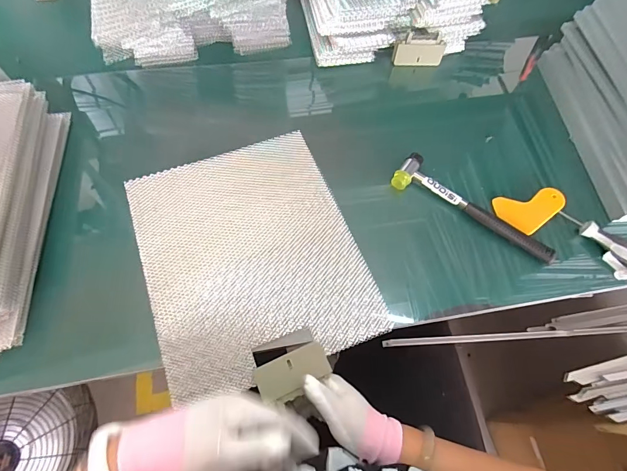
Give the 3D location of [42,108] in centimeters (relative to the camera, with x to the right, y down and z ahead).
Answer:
(-39.1, -18.3, 50.5)

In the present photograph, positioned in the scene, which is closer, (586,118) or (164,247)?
(164,247)

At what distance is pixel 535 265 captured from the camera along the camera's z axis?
0.501 meters

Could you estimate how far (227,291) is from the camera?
0.458 metres

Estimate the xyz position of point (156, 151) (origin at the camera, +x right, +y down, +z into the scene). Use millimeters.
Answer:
(-316, -169, 706)

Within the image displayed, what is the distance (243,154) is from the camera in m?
0.538

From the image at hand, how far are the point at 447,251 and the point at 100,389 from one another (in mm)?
1014

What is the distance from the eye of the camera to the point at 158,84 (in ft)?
2.145

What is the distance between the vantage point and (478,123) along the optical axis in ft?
2.697

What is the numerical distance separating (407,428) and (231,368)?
0.216 m

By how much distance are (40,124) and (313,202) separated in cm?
40.3

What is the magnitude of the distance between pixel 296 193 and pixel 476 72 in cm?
108.4

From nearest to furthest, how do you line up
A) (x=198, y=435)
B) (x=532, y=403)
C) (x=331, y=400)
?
(x=198, y=435)
(x=331, y=400)
(x=532, y=403)

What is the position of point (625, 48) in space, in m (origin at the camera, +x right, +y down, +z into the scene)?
(0.435, -0.260, 0.488)

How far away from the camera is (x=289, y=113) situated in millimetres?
1301

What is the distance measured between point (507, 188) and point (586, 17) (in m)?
0.317

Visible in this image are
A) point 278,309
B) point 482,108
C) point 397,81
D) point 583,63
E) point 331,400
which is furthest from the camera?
point 482,108

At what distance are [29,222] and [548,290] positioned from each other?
87.0cm

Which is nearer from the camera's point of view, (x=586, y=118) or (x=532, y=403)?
(x=586, y=118)

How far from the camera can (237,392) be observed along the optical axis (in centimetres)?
40.6

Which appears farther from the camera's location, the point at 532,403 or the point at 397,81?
the point at 532,403

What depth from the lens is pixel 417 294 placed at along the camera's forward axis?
3.870 feet

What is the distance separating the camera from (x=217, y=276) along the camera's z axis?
0.466 meters
